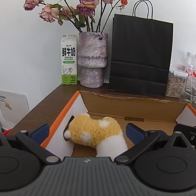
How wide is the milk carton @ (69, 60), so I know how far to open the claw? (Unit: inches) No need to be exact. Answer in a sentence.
The estimated width of the milk carton @ (69, 60) is 3 in.
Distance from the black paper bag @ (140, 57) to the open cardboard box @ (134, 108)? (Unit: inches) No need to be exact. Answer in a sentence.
The black paper bag @ (140, 57) lies at a distance from the open cardboard box @ (134, 108) of about 9 in.
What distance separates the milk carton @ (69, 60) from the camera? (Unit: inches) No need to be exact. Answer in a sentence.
The image puts the milk carton @ (69, 60) at a depth of 21 in.
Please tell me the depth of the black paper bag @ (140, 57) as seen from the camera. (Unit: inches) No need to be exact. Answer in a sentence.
The black paper bag @ (140, 57) has a depth from the camera of 17 in.
